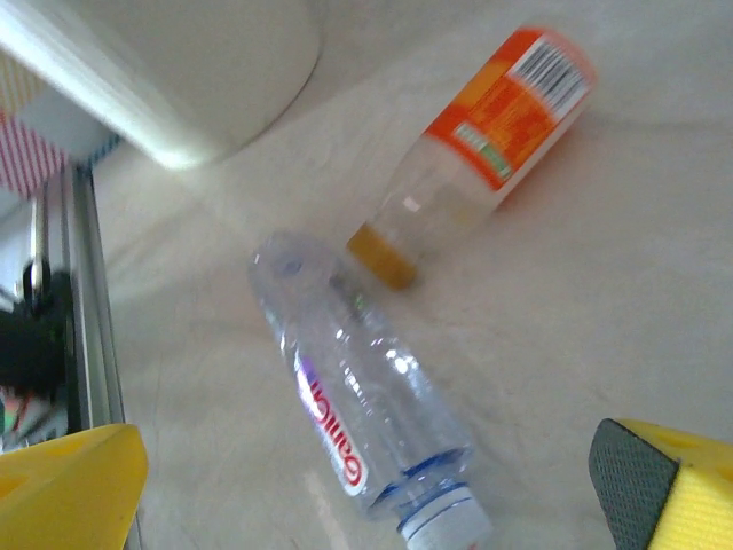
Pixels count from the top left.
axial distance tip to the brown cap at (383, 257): 14.7 cm
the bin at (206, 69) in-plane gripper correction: left 12.5 cm; up 6.3 cm
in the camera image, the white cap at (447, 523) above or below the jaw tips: below
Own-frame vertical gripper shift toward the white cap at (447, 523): down
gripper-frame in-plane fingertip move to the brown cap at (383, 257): right 0.9 cm; down 2.2 cm
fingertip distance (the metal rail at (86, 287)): 42.9 cm
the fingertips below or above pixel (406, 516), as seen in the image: above
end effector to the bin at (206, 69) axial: 32.0 cm
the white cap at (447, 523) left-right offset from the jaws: right 3.0 cm
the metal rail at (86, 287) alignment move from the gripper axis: left 26.7 cm; down 12.6 cm
